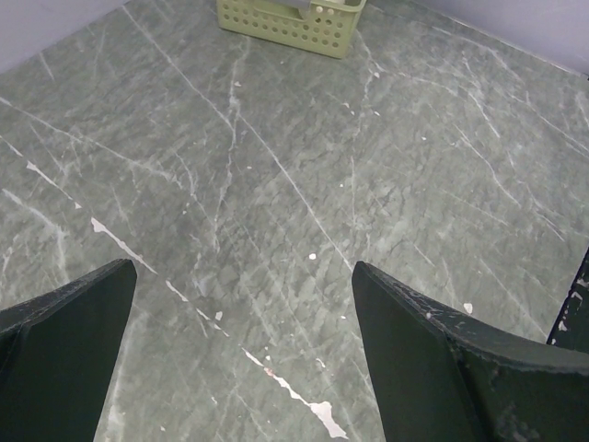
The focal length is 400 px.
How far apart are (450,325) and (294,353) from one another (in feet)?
0.96

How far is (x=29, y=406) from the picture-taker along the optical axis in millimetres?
77

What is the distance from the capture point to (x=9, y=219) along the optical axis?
39.5 centimetres

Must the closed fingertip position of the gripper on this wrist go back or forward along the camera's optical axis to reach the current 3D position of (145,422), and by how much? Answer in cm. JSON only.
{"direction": "forward", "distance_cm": 17.1}

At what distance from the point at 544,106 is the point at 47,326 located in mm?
645

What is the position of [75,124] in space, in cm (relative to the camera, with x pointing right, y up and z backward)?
(-27.2, 11.9, -46.8)

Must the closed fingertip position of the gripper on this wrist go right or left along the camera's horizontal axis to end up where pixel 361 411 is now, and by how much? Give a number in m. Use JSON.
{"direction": "right", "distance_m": 0.076}

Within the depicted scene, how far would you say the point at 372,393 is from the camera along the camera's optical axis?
35.3cm

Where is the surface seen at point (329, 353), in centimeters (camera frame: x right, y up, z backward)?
(3.1, -12.1, -36.7)

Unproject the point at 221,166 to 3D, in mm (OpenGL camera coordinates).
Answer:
(-86, 64, -459)

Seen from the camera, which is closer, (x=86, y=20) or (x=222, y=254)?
(x=222, y=254)

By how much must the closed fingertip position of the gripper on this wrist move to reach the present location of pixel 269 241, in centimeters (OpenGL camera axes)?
(-0.8, -0.3, -26.9)

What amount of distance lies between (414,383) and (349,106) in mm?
477

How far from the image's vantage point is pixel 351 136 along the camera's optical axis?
50.3cm

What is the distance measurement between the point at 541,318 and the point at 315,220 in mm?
240

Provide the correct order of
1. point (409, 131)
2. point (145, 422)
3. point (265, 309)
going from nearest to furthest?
1. point (145, 422)
2. point (265, 309)
3. point (409, 131)

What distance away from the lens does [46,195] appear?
0.41 metres

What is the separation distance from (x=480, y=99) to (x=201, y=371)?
0.50 m

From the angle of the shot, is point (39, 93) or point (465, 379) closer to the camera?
point (465, 379)

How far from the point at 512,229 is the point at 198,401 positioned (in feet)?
1.22

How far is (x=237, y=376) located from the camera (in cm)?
34.7

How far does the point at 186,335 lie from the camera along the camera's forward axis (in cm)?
35.9

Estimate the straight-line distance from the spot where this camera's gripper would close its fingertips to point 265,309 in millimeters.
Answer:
241

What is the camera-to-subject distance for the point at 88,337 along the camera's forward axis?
0.10m

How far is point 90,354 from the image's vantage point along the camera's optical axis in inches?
4.18

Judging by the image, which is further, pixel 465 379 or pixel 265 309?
pixel 265 309

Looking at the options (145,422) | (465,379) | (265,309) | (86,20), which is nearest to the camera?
(465,379)
